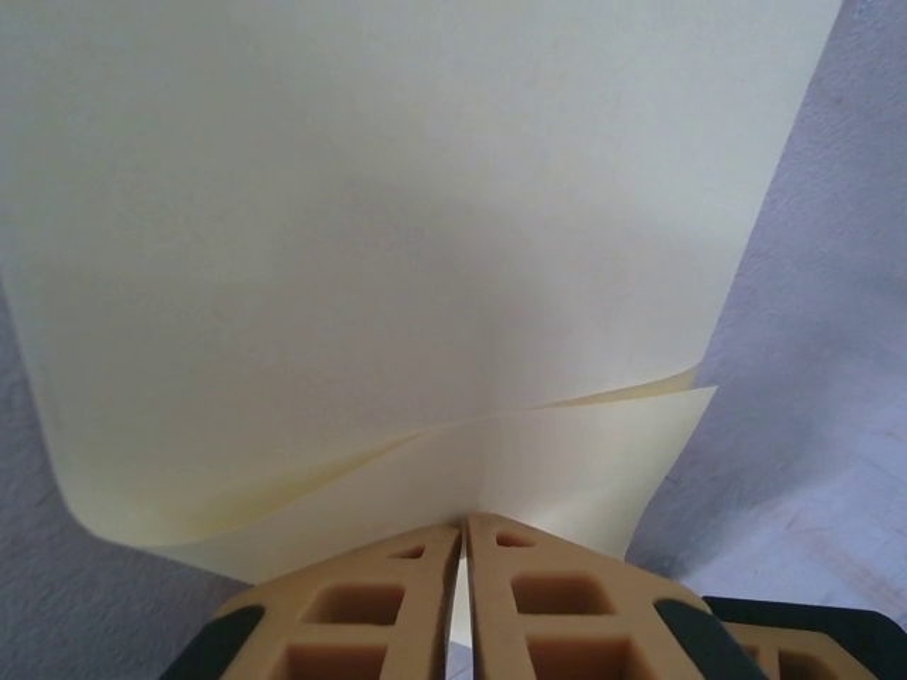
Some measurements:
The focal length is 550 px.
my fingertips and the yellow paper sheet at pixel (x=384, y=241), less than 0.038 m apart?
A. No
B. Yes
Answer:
A
